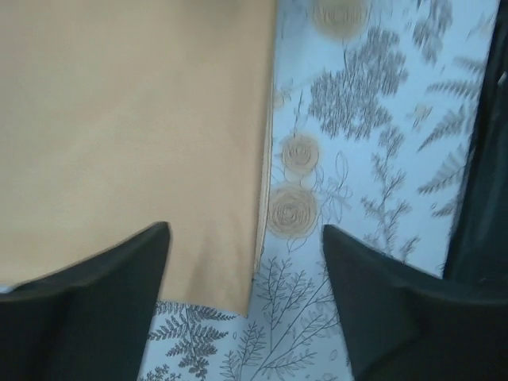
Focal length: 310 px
the cloth @ (132,107) axial distance ahead of gripper ... 10.8 centimetres
side offset from the fingertips to the cloth @ (132,107) ... 8.2 centimetres to the left
